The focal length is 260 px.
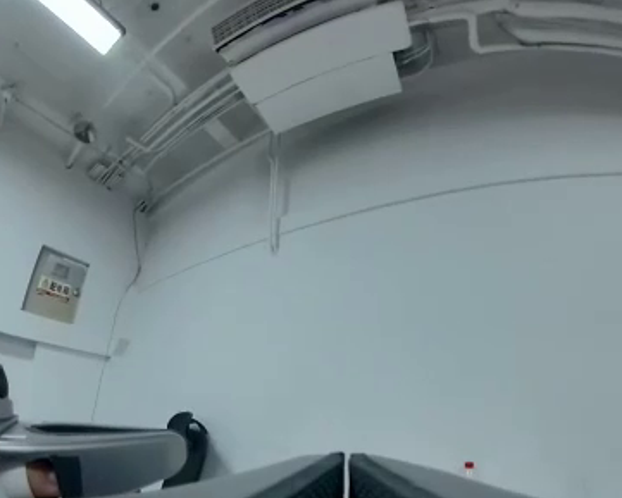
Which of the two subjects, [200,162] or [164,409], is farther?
[200,162]

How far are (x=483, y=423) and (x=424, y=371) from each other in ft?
0.927

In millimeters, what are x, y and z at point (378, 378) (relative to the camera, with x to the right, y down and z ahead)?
(251, 484, 874)

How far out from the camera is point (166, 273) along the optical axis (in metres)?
1.929

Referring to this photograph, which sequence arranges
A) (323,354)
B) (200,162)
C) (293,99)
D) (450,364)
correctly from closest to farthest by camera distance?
(450,364)
(323,354)
(293,99)
(200,162)

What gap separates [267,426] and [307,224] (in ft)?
3.382

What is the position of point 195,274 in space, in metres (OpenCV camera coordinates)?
(-0.777, 0.148, 1.720)

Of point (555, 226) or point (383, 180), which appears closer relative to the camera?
point (555, 226)

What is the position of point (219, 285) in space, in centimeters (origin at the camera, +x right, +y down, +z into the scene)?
(-55.2, 20.1, 154.7)

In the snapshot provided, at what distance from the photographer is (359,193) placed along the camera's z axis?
138.0 cm

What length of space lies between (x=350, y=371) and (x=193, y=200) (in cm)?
197.5

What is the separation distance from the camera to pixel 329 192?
1.492 m

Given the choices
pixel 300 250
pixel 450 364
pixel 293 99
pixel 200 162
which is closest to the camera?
pixel 450 364

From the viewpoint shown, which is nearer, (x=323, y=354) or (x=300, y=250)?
(x=323, y=354)

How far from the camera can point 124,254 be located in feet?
7.301

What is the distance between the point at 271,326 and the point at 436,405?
829mm

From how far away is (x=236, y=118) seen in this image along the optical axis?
208.5cm

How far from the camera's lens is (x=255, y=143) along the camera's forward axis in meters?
2.014

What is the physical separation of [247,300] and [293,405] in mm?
620

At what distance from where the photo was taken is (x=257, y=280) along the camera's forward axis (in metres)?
1.415

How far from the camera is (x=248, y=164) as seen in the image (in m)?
2.087

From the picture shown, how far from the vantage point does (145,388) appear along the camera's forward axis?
1506 millimetres

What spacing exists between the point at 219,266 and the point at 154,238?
1.164 m
